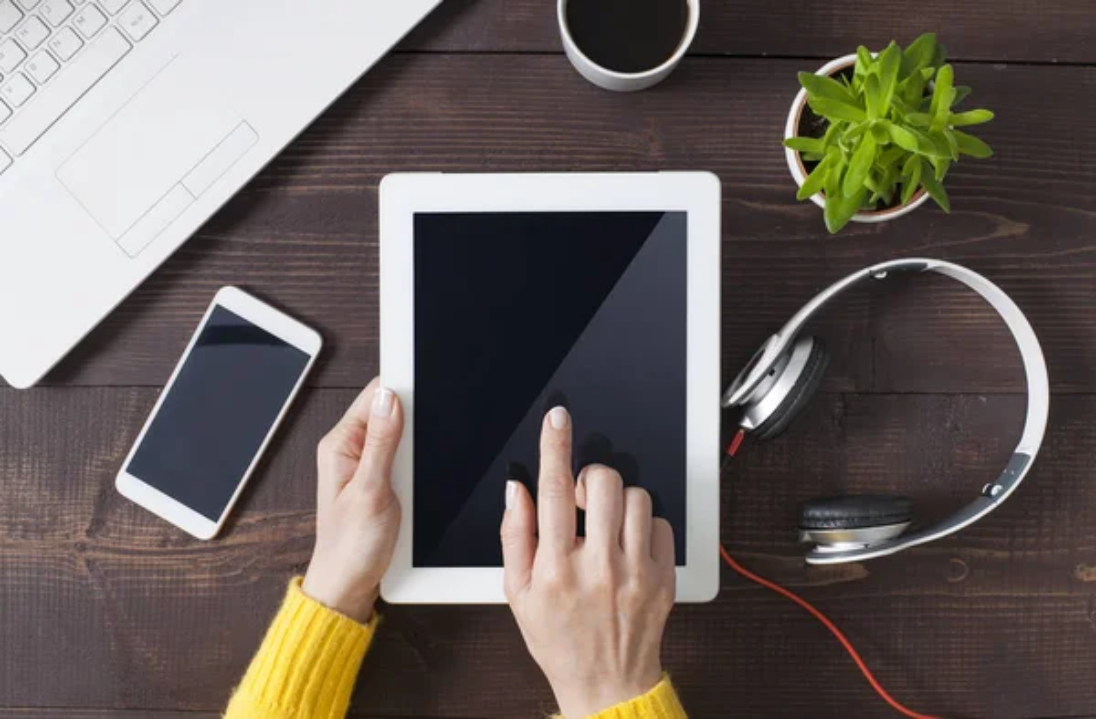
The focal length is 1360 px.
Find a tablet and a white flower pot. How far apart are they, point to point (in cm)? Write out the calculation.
Tablet: at (548, 345), depth ≈ 74.0 cm
White flower pot: at (802, 170), depth ≈ 75.7 cm
Offset across the image ≈ 17.2 cm
Depth offset = 75.7 − 74.0 = 1.7 cm
Distance = √(offset across the image² + depth offset²) = √(17.2² + 1.7²) = 17.3 cm
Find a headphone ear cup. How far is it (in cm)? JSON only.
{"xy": [855, 513], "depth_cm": 74.5}
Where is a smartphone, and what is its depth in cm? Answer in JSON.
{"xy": [218, 413], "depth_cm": 79.2}
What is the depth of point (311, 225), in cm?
79.4
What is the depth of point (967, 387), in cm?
79.5
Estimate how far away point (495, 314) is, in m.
0.739
